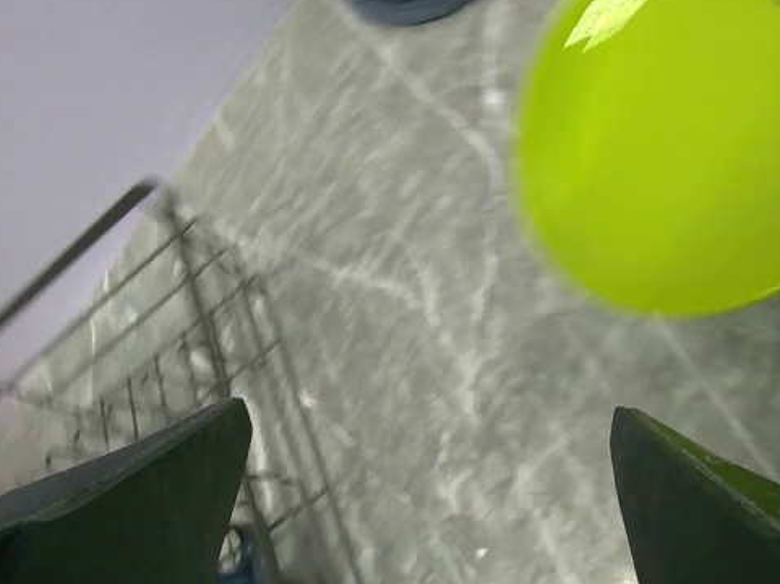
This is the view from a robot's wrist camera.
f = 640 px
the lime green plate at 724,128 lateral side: right
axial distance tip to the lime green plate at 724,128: 11 centimeters
